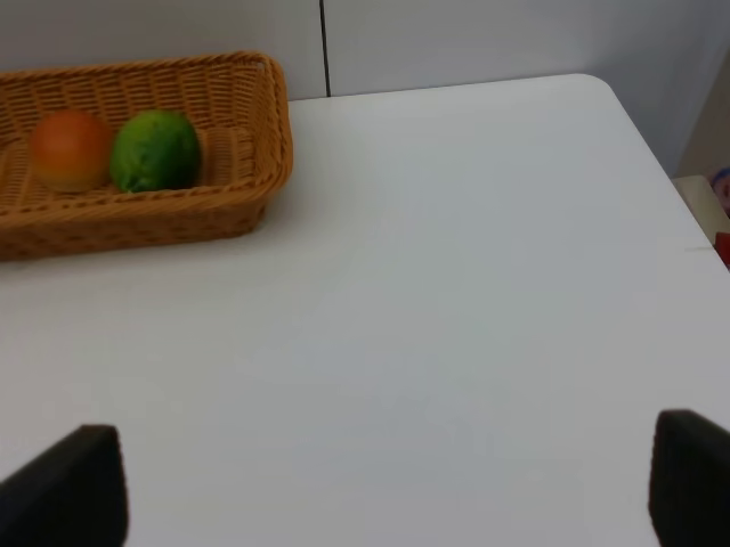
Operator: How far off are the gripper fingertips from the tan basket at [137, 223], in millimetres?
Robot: About 406 millimeters from the tan basket at [137, 223].
